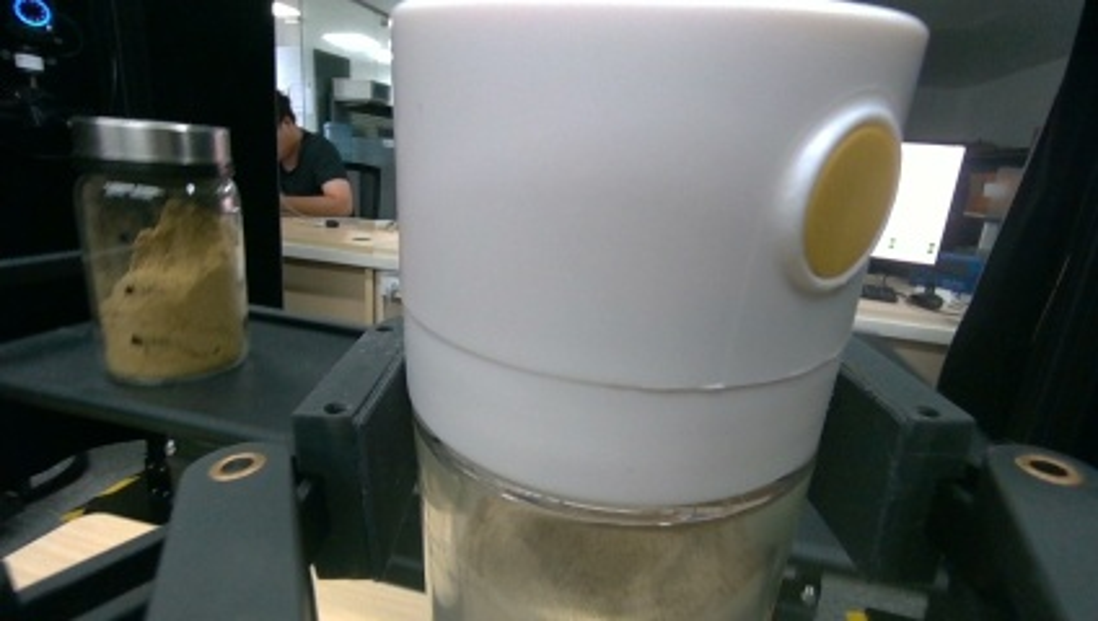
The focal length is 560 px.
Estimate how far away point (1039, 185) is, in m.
1.06
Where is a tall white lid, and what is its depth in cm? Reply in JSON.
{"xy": [648, 283], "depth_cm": 5.4}
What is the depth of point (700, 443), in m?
0.06
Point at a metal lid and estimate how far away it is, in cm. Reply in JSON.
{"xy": [151, 143], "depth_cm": 20.9}
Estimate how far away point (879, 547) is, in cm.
7.5
